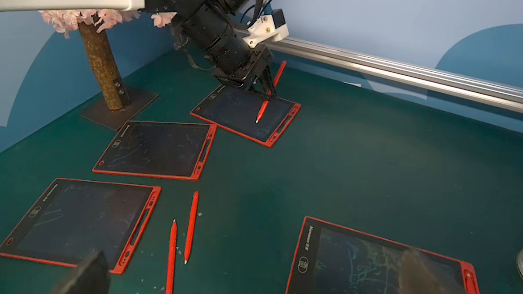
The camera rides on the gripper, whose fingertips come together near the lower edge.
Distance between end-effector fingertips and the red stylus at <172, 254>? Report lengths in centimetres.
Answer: Looks like 40.2 cm.
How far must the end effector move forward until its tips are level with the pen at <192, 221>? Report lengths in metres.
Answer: The pen at <192, 221> is 0.289 m ahead.
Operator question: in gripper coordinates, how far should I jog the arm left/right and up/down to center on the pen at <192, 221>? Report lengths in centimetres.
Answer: The in-plane displacement from the gripper axis to the pen at <192, 221> amounts to 9.3 cm to the left and 29.0 cm down.
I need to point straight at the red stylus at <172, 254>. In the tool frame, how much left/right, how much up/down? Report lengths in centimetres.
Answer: It's 11.6 cm to the left and 30.1 cm down.
